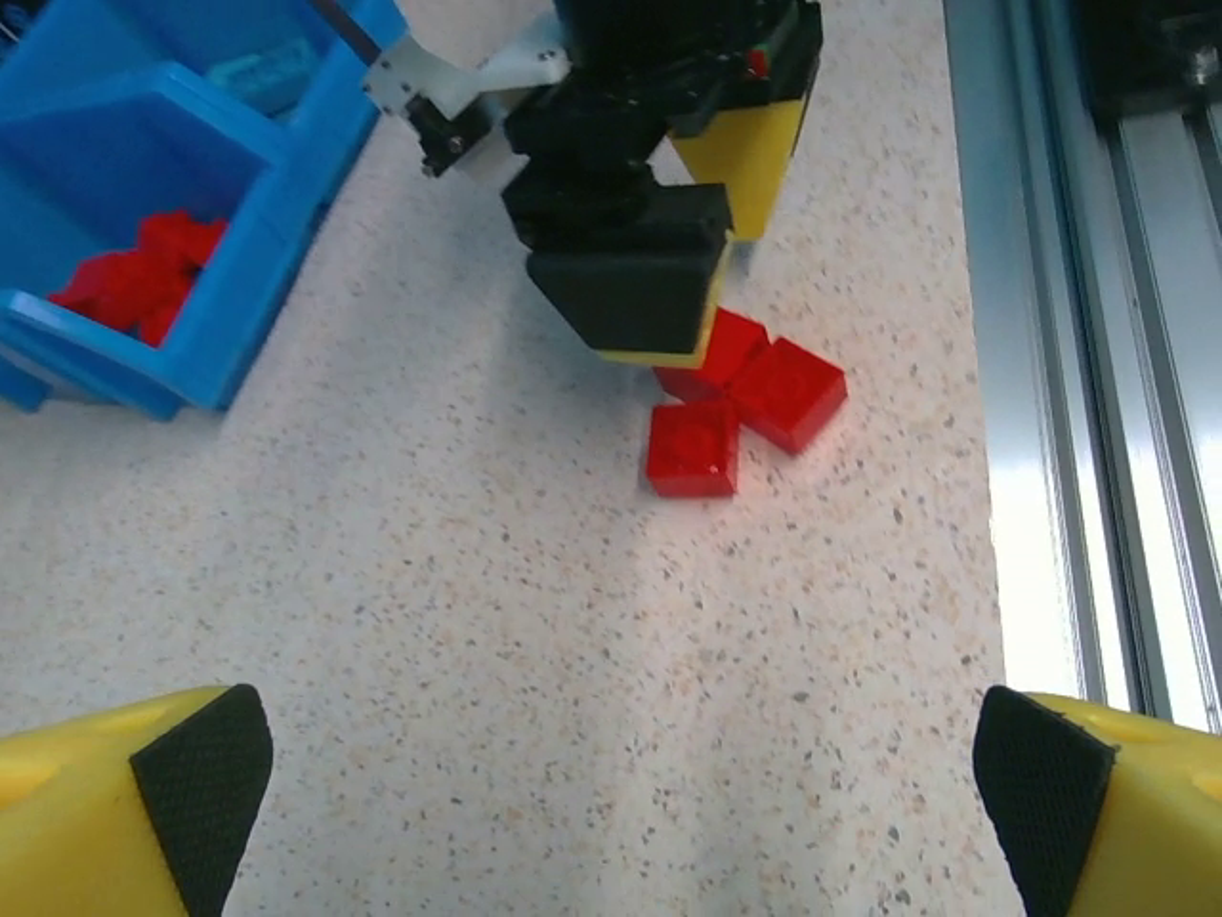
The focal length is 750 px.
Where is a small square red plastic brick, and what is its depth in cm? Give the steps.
Pixel: (694, 438)
Edge pixels: (692, 404), (692, 497)
Size in the image = 497 - 404 = 93 px
Physical size: about 3.6 cm
Distance = focal length * physical size / size in the image = 750 * 3.6 / 93 = 29.0 cm
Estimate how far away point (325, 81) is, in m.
0.445
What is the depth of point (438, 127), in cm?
25.6
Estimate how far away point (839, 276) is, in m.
0.322
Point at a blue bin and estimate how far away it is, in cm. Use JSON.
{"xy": [214, 109], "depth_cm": 39.8}
